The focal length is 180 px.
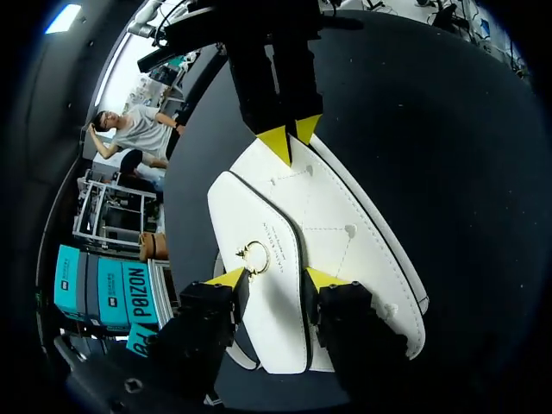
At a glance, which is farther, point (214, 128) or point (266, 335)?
point (214, 128)

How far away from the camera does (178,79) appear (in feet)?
9.619

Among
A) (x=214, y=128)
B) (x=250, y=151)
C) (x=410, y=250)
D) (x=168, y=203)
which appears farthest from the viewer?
(x=168, y=203)

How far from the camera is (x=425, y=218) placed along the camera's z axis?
94 mm

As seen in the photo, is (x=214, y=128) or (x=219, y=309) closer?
(x=219, y=309)

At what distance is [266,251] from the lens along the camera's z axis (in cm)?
13.0

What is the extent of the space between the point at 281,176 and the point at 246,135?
0.481 feet

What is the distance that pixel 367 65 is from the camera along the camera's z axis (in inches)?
5.27

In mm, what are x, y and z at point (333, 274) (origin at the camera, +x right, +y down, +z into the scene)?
(34, 41, 98)

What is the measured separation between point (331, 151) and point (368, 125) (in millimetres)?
43

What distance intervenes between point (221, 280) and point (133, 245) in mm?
2868

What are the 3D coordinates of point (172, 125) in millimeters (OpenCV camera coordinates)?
(-856, -660, 1231)

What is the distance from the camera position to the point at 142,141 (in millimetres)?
1170

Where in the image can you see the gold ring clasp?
(254, 256)

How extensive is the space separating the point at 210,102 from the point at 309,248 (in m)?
0.470

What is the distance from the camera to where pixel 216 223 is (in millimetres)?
182

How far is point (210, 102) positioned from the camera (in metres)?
0.420

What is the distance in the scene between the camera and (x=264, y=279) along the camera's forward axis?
4.99 inches
